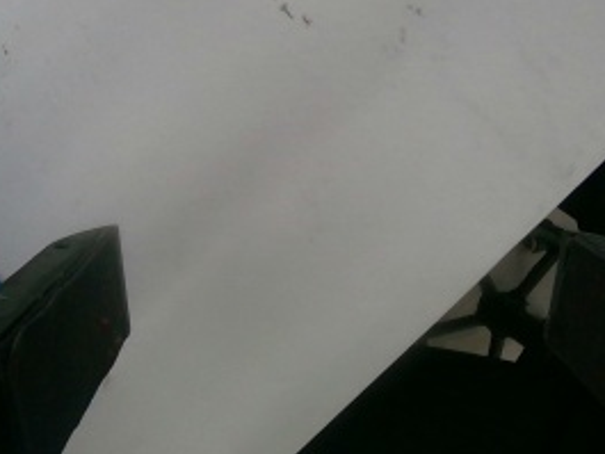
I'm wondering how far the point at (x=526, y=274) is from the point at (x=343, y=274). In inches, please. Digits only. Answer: 40
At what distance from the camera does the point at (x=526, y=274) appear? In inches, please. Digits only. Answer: 46
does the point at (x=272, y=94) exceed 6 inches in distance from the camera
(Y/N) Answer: Y
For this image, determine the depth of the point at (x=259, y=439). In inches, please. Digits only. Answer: 11
